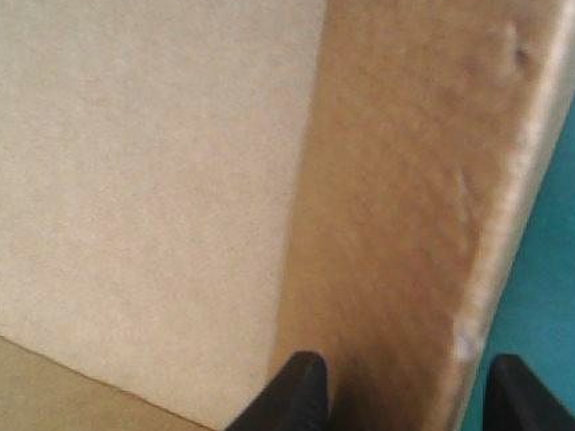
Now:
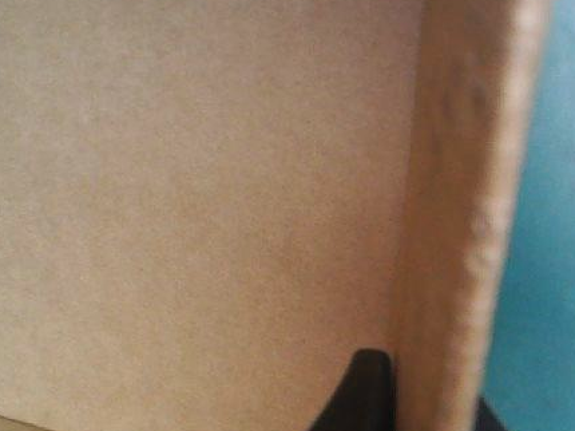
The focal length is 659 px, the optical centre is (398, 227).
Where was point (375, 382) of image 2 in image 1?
on the gripper
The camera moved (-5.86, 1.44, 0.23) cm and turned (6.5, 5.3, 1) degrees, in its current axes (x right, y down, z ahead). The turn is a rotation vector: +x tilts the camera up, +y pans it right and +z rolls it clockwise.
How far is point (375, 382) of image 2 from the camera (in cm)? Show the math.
Same point in image 1: it moves with the camera, so can't triangulate
Estimated depth ≈ 10.4 cm
